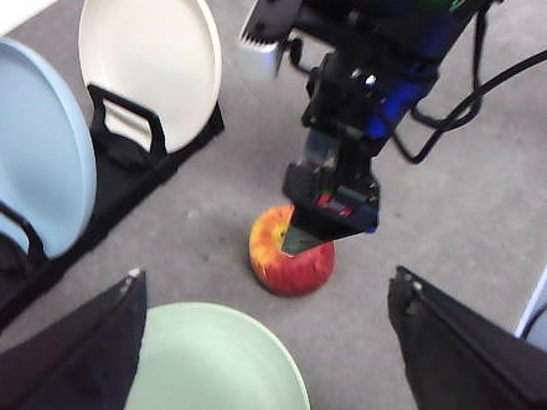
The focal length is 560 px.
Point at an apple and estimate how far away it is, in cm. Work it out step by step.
Pixel: (287, 275)
Edge pixels: (253, 223), (320, 284)
Size in the image = √((320 − 253)² + (284 − 223)²) = 91 px
Actual size ≈ 7.3 cm
Distance = focal length × actual size ÷ size in the image = 560 × 7.3 ÷ 91 = 44.9 cm
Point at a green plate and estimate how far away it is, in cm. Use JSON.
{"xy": [217, 399], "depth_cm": 42.3}
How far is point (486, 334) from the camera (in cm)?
9.7
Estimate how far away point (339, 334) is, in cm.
45.4
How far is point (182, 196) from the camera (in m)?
0.57
